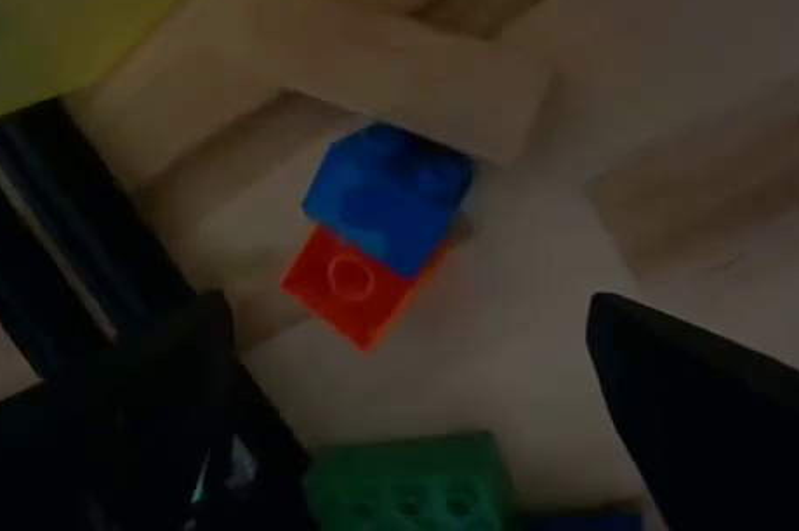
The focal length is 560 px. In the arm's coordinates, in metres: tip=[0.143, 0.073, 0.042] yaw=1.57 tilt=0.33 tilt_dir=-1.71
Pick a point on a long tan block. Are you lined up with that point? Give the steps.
Long tan block: pixel (398, 63)
Where the gripper would land: (466, 237)
Error right in the image ≈ -0.016 m
Error up in the image ≈ 0.047 m
Image right, in the arm's axes = (cos(yaw), sin(yaw)) = (cos(1.57), sin(1.57)) = (0.001, 1.000)
Image up, in the arm's axes = (-sin(yaw), cos(yaw)) = (-1.000, 0.001)
Move = error right × image right + error up × image up = -0.016 × (0.001, 1.000) + 0.047 × (-1.000, 0.001) = (-0.047, -0.016) m
Goal = tip + move = (0.143, 0.073) + (-0.047, -0.016) = (0.096, 0.057) m
Distance to move = √((-0.047)² + (-0.016)²) = 0.050 m
Lined up (within 0.02 m)? 0.050 ≥ 0.02, so no
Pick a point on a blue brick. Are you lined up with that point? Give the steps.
Blue brick: pixel (389, 191)
Where the gripper would land: (466, 237)
Error right in the image ≈ -0.013 m
Error up in the image ≈ 0.019 m
Image right, in the arm's axes = (cos(yaw), sin(yaw)) = (cos(1.57), sin(1.57)) = (0.001, 1.000)
Image up, in the arm's axes = (-sin(yaw), cos(yaw)) = (-1.000, 0.001)
Move = error right × image right + error up × image up = -0.013 × (0.001, 1.000) + 0.019 × (-1.000, 0.001) = (-0.019, -0.013) m
Goal = tip + move = (0.143, 0.073) + (-0.019, -0.013) = (0.124, 0.060) m
Distance to move = √((-0.019)² + (-0.013)²) = 0.023 m
Lined up (within 0.02 m)? 0.023 ≥ 0.02, so no
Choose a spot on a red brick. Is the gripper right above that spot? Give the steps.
Red brick: pixel (355, 288)
Where the gripper would land: (466, 237)
Error right in the image ≈ -0.025 m
Error up in the image ≈ -0.009 m
Image right, in the arm's axes = (cos(yaw), sin(yaw)) = (cos(1.57), sin(1.57)) = (0.001, 1.000)
Image up, in the arm's axes = (-sin(yaw), cos(yaw)) = (-1.000, 0.001)
Move = error right × image right + error up × image up = -0.025 × (0.001, 1.000) + (-0.009) × (-1.000, 0.001) = (0.009, -0.025) m
Goal = tip + move = (0.143, 0.073) + (0.009, -0.025) = (0.152, 0.048) m
Distance to move = √(0.009² + (-0.025)²) = 0.027 m
Lined up (within 0.02 m)? 0.027 ≥ 0.02, so no
